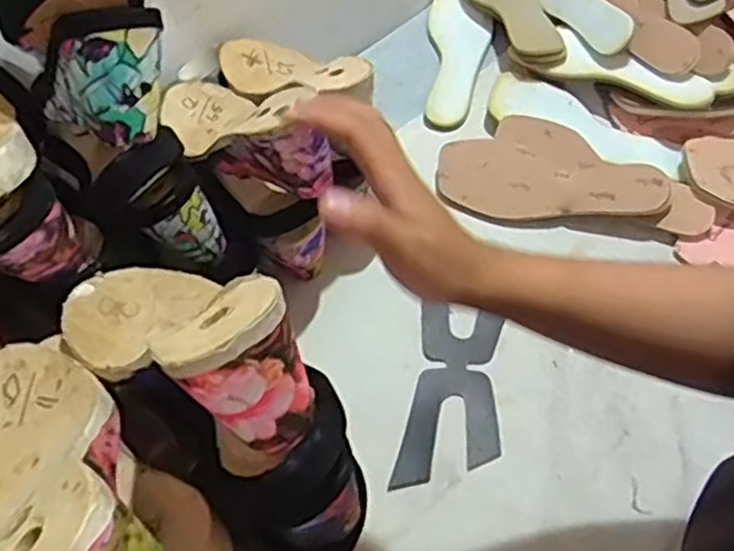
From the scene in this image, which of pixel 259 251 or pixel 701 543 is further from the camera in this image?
pixel 259 251

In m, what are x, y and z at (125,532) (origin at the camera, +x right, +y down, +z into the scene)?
(-0.089, 0.094, 0.294)

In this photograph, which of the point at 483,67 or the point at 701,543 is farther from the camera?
the point at 483,67

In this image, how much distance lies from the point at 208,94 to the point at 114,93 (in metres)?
0.274

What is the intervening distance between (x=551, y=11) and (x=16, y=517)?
0.764m

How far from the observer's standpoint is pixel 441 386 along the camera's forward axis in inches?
26.20

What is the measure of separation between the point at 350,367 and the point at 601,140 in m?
0.360

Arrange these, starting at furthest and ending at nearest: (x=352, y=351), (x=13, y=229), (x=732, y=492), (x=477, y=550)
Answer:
1. (x=352, y=351)
2. (x=477, y=550)
3. (x=13, y=229)
4. (x=732, y=492)

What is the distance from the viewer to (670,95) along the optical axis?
0.706 meters

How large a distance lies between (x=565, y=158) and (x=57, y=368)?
1.668 ft

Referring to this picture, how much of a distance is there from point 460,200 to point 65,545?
21.59 inches

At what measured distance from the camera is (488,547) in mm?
593

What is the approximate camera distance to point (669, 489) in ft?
1.917

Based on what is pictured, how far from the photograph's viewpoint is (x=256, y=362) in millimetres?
322

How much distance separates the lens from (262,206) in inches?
26.06

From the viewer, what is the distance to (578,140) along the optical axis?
729 mm

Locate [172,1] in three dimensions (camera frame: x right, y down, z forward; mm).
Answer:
(-188, -268, 677)

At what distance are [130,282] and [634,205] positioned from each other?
18.70 inches

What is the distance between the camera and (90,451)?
39.3 centimetres

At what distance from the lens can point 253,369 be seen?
323 mm

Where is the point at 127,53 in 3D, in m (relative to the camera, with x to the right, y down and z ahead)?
(-0.147, -0.140, 0.439)

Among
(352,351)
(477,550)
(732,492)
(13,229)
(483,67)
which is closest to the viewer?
(732,492)

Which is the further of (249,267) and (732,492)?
(249,267)
